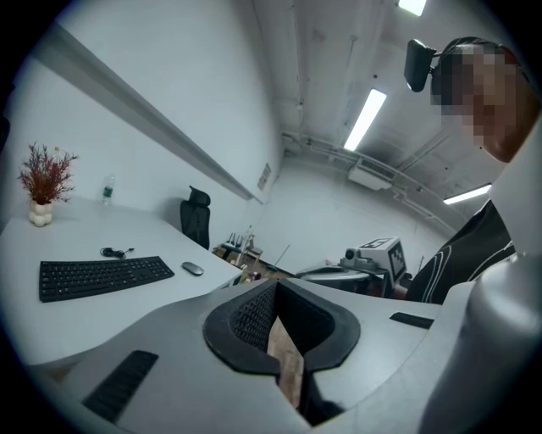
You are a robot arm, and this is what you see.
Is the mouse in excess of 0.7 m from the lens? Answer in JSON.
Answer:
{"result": false}
